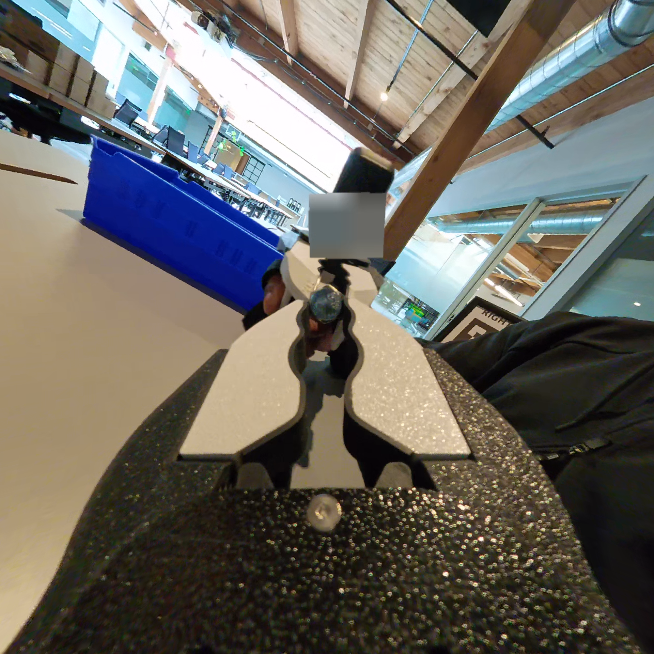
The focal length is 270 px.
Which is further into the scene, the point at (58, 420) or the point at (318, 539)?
The point at (58, 420), it's more distant.

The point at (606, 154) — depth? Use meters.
Depth: 2.27 metres.

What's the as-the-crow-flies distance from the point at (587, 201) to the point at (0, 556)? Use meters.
I get 3.71 metres.

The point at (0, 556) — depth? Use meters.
About 0.10 metres from the camera.

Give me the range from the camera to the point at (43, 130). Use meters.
Looks like 1.87 metres.

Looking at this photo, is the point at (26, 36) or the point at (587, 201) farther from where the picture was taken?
The point at (587, 201) is more distant.

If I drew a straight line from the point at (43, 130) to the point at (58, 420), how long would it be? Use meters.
approx 2.84 metres

